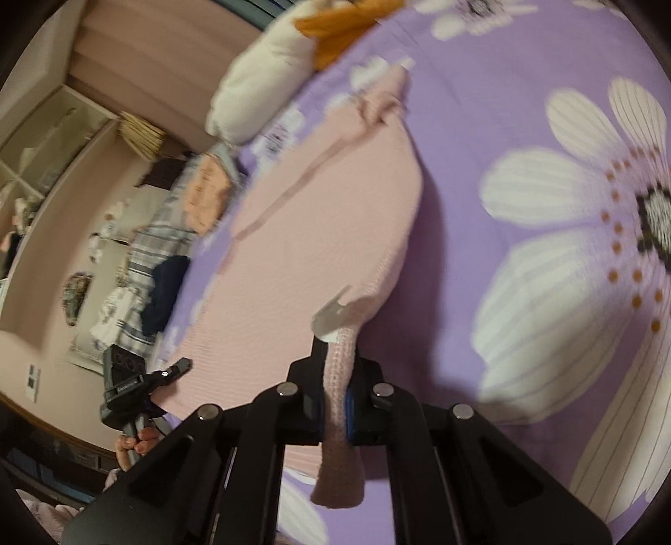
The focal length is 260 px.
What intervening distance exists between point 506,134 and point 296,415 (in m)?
0.201

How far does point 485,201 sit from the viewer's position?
0.128 metres

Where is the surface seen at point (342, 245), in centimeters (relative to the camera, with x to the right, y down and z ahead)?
(0.5, -2.3, 20.7)

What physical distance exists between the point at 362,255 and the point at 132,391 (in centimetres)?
32.1

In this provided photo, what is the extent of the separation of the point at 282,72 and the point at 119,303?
108.6 cm

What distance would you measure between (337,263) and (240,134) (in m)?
0.646

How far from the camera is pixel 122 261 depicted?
0.976m

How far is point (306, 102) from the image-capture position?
0.490 metres

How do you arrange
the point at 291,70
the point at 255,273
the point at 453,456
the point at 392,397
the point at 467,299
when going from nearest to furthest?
the point at 453,456 < the point at 392,397 < the point at 467,299 < the point at 255,273 < the point at 291,70

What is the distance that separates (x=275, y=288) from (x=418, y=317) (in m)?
0.167

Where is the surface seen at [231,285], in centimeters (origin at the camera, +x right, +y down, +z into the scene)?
(-15.6, 1.7, 36.2)

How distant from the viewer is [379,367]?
9.6 cm

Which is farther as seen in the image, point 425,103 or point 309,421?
point 425,103

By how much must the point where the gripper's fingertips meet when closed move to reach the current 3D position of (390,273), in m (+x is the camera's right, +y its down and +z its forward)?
(0.027, -0.037, 0.002)

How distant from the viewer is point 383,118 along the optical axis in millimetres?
248

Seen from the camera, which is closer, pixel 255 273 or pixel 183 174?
pixel 255 273

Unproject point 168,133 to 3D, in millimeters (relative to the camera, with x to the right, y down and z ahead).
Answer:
(-1195, -1004, 1335)

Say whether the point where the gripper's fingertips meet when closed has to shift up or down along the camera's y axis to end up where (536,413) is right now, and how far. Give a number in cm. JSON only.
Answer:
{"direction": "down", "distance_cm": 1.8}

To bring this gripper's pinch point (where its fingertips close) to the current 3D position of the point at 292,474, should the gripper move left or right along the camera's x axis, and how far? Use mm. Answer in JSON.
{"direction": "left", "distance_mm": 32}

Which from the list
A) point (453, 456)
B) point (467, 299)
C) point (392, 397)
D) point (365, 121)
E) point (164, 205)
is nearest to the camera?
point (453, 456)

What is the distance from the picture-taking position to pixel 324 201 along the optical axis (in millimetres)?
261

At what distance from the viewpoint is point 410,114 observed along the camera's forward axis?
0.756 feet

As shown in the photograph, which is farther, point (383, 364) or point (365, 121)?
point (365, 121)

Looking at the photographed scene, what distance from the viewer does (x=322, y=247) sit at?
0.229 metres

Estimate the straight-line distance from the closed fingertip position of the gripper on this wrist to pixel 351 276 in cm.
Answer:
6.5

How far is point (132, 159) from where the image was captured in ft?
4.335

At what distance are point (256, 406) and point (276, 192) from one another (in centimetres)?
35.4
